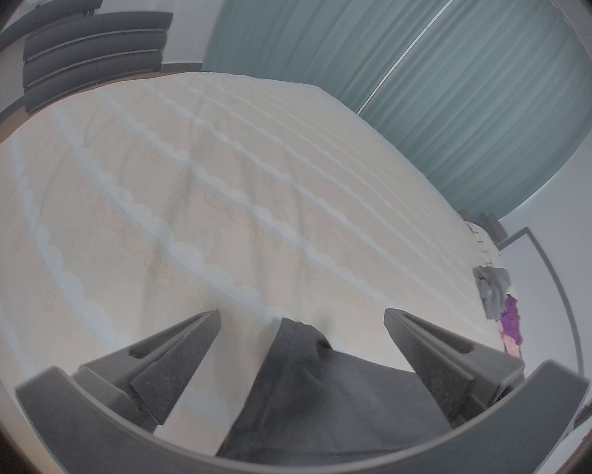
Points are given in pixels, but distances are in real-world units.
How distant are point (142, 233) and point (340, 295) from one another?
0.605ft

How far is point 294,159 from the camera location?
26.5 centimetres

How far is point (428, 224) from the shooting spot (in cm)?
44.5

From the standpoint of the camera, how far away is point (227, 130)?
0.228 meters

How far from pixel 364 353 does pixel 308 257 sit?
11.3 centimetres

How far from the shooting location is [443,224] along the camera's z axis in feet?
1.804

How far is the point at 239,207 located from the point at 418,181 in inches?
33.51

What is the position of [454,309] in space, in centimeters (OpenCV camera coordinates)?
(33.4, 15.9, 28.2)

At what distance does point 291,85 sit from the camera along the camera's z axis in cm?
59.0

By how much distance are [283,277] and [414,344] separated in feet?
0.368

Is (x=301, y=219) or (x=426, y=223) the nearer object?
(x=301, y=219)

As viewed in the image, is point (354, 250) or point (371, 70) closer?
point (354, 250)

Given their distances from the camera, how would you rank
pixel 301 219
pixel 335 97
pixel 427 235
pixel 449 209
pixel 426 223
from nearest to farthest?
pixel 301 219 < pixel 427 235 < pixel 426 223 < pixel 449 209 < pixel 335 97

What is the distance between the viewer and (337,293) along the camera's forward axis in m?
0.175

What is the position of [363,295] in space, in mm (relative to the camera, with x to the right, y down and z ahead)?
(76, 66, 189)

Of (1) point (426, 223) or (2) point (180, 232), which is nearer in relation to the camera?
(2) point (180, 232)

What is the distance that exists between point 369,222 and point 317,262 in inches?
5.61

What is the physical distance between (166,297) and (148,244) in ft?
0.139

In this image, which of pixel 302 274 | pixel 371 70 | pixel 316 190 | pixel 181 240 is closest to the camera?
pixel 181 240

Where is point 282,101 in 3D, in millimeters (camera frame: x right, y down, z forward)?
(-39, -367, 408)

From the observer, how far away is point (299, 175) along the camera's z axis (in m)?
0.247

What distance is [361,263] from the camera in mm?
214

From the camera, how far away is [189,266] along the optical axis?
0.397 feet
